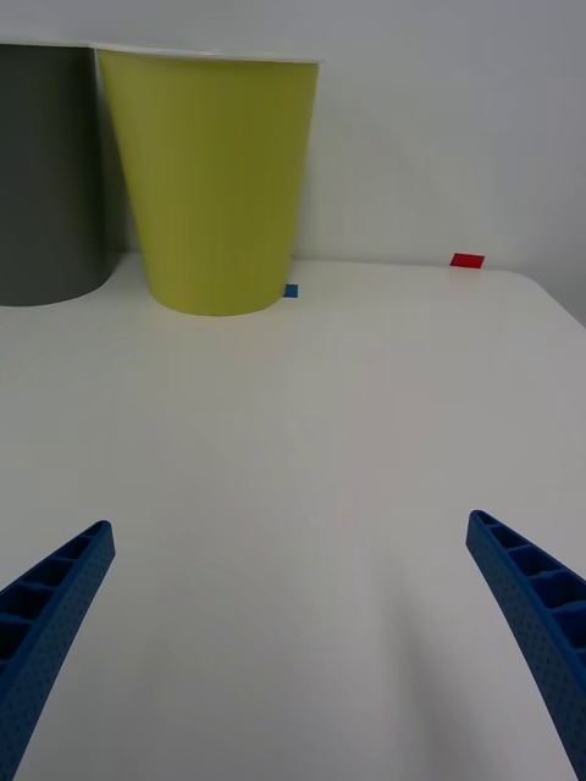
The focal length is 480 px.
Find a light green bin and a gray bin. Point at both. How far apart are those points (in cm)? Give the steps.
Light green bin: pixel (214, 175), depth ≈ 40.8 cm
Gray bin: pixel (51, 190), depth ≈ 44.2 cm
Offset across the image ≈ 15.6 cm
Depth offset = 44.2 - 40.8 = 3.4 cm
Total distance = √(offset across the image² + depth offset²) = √(15.6² + 3.4²) = 16.0 cm
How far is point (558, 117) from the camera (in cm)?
55.4
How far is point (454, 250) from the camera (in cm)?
65.1
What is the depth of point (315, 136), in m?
0.563
